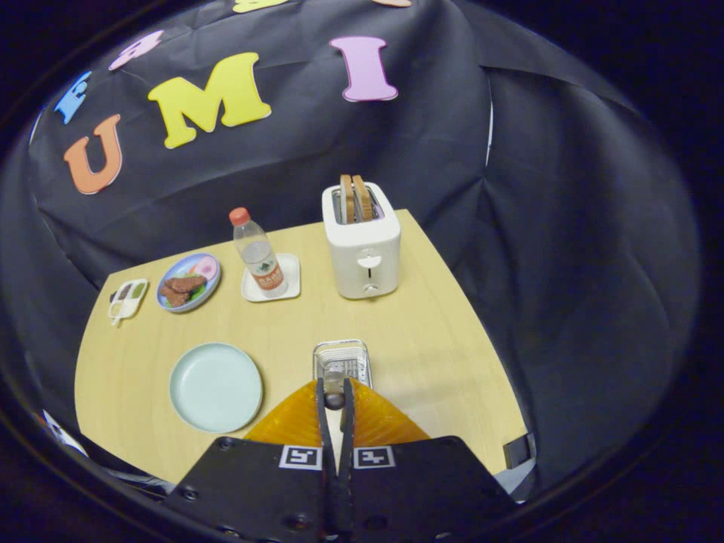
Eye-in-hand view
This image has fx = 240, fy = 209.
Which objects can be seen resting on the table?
The table holds a toaster with bread, a bottle on a small white dish, a plate of food, an empty round plate, a small wire basket and a small white item with dark sections.

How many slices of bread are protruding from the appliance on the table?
Two slices

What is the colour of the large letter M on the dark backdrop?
Yellow

In this picture, how far from the camera is the spot at (369, 325)? [centimetres] Digits only.
43.7

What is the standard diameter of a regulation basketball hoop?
18 inches (about 46 cm)

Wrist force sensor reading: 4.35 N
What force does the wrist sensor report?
4.35 N

Can you estimate how far the spot at (514, 178) is from the toaster at pixel (363, 242)? [centimetres] Digits only.
59.8

closer to camera: the toaster at pixel (363, 242) or the spot at (329, 292)?
toaster at pixel (363, 242)

